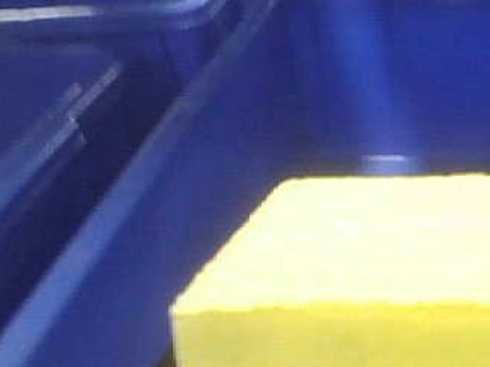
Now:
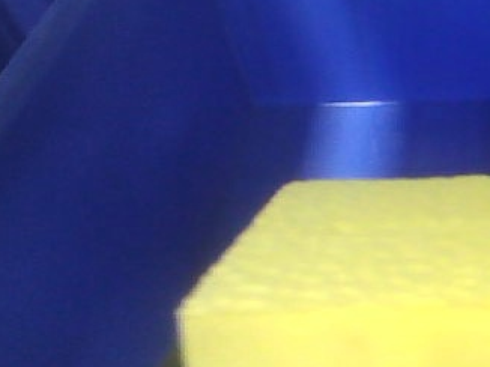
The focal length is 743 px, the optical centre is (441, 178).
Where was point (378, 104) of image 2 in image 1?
[403, 158]
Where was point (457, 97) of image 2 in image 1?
[463, 154]
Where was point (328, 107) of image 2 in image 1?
[368, 158]
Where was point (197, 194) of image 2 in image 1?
hidden
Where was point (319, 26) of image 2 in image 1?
[367, 98]
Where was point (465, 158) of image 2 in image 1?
hidden
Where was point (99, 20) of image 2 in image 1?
[240, 69]
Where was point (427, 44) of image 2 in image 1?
[442, 114]
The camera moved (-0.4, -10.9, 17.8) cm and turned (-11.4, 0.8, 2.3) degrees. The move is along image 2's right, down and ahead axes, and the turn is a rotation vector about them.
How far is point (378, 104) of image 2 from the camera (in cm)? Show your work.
Match in image 1: (403, 158)
Lens distortion: small
With the camera's turn undone = (403, 158) rotated by (11.4, -0.8, -2.3) degrees = (388, 9)
Parallax in y = 9 - 104 = -95 px
Pixels from centre = 9 - 178 = -169 px
Depth = (focal length * move down - pixels from centre * move ahead) / parallax = (743 * (-10.9) - (-169) * 17.8) / (-95) = (-8098.7 - (-3008.2)) / (-95) = -5090.5 / (-95) = 53.6 cm
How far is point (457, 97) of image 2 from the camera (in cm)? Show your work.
Match in image 1: (463, 154)
Lens distortion: small
With the camera's turn undone = (463, 154) rotated by (11.4, -0.8, -2.3) degrees = (449, 2)
Parallax in y = 2 - 97 = -95 px
Pixels from centre = 2 - 178 = -176 px
Depth = (focal length * move down - pixels from centre * move ahead) / parallax = (743 * (-10.9) - (-176) * 17.8) / (-95) = (-8098.7 - (-3132.8)) / (-95) = -4965.9 / (-95) = 52.3 cm
